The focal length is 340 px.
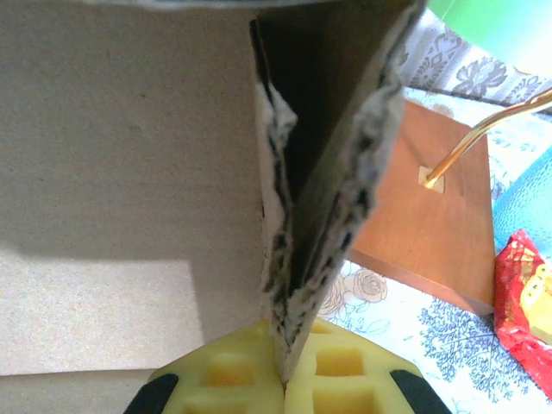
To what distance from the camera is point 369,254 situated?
0.25 m

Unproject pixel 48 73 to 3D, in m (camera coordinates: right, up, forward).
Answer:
(-0.054, 0.031, 0.079)

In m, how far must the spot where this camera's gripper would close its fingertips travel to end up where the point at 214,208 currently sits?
0.04

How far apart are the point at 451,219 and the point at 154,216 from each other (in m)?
0.26

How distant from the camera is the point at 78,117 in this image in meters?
0.09

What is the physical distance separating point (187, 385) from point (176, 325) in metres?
0.10

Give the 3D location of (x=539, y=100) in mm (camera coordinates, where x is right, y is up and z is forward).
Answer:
(179, 73, 229)

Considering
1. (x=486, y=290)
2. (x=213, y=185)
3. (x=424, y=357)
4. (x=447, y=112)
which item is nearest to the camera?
(x=213, y=185)

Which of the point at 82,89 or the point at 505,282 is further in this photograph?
the point at 505,282

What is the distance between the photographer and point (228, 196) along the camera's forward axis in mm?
105

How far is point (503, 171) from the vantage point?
36.6cm

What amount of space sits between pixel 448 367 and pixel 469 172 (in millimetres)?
184

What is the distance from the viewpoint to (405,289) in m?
0.26

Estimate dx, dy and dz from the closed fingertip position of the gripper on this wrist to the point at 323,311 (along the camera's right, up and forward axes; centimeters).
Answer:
(3.0, -3.7, 13.8)

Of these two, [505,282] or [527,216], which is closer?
[505,282]

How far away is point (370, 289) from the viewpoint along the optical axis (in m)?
0.25

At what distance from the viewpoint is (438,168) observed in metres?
0.29

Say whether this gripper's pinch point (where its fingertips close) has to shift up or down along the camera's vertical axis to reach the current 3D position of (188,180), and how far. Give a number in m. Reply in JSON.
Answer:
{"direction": "up", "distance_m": 0.043}

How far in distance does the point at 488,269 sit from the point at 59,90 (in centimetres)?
29.4

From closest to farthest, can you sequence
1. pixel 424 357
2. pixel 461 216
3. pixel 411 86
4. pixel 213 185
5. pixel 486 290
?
pixel 213 185
pixel 424 357
pixel 486 290
pixel 461 216
pixel 411 86

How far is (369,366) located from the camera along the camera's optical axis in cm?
6.5

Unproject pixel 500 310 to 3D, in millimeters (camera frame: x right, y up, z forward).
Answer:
(156, -73, 234)

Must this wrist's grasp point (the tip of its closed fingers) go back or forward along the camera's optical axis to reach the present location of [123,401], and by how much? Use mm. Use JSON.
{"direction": "forward", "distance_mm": 78}

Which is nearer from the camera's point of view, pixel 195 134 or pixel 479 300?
pixel 195 134

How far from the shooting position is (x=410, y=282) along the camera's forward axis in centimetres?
25.2
